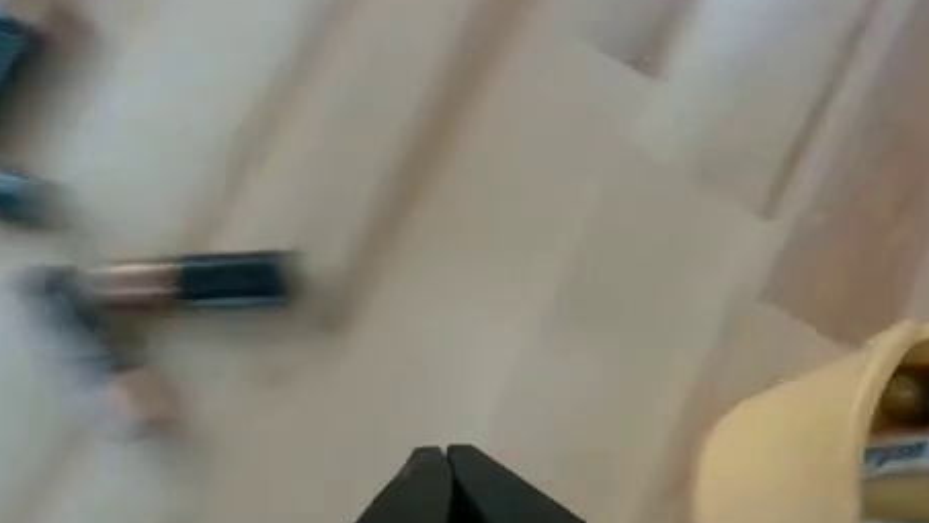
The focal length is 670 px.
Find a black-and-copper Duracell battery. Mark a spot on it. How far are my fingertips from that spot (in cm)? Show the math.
Where the fingertips would meet: pixel (455, 479), depth ≈ 11.0 cm
Black-and-copper Duracell battery: pixel (236, 277), depth ≈ 17.3 cm
Forward = object depth − fingertip depth = 17.3 − 11.0 = 6.3 cm
Right of the fingertips ≈ -5.1 cm
Down from the fingertips ≈ -4.1 cm
Straight-line distance = √(forward² + right² + down²) = √(6.3² + (-5.1)² + (-4.1)²) = 9.1 cm
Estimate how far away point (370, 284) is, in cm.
18.3
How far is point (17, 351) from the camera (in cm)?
17.6
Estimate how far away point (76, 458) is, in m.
0.173
